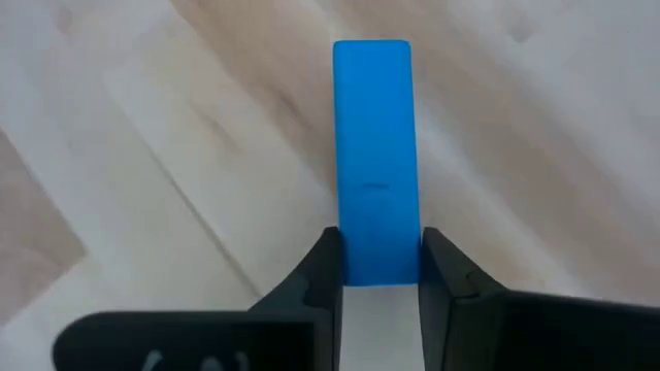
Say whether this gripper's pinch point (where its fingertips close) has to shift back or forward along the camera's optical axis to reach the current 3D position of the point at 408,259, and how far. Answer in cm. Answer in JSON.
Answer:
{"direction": "back", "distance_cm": 2.6}

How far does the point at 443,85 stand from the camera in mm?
120

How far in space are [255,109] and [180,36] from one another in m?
0.04

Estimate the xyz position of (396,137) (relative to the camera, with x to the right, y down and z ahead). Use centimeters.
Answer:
(2.0, -1.6, 10.6)

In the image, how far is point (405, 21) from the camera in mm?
123

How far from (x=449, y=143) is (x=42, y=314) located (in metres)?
0.17

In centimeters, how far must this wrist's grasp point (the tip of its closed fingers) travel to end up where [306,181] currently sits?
3.2

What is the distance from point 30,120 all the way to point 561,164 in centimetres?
20.6

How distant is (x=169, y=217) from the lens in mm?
127

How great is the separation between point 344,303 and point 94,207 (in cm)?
10.4

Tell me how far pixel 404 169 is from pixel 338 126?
0.082 ft

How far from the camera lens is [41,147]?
13.5 cm

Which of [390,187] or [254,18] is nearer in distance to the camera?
[390,187]

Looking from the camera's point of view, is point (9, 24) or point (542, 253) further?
point (9, 24)

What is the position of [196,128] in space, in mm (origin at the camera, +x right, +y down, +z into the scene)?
(-53, -23, 129)

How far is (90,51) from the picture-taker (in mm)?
137

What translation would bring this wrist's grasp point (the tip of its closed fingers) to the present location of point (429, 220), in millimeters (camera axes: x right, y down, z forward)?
(23, -7, 7)

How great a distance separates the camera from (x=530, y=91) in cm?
11.6

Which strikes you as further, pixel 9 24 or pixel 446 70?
pixel 9 24

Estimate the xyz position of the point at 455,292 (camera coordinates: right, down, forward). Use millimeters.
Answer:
(24, 20, 65)

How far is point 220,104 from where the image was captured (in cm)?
12.8

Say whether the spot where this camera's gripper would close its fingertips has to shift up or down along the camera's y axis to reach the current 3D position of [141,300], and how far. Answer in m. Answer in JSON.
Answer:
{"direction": "down", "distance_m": 0.024}

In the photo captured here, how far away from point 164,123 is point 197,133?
0.01 meters

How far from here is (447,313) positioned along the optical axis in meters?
0.06

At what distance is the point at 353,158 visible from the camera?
0.344ft
